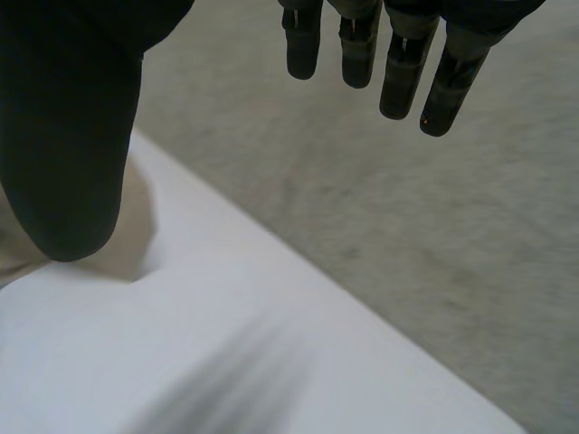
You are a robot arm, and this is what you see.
Looking through the camera, pixel column 330, row 155 is about 69.6 centimeters away.
Relative to the camera, pixel column 534, row 51 sits at a depth of 55.5 centimeters.
Seen from the camera, pixel column 359, row 248 lies at a depth of 69.9 centimeters.
In the depth comparison of pixel column 390, row 142 and pixel column 251, row 202, the closer one is pixel column 390, row 142.
The distance between the lens and pixel column 539, row 333 is 60.5 centimeters.
Pixel column 390, row 142 lies at a distance from pixel column 539, row 333 of about 41.8 centimeters.
Between pixel column 534, row 51 and pixel column 330, row 155, the distance is 36.4 centimeters.
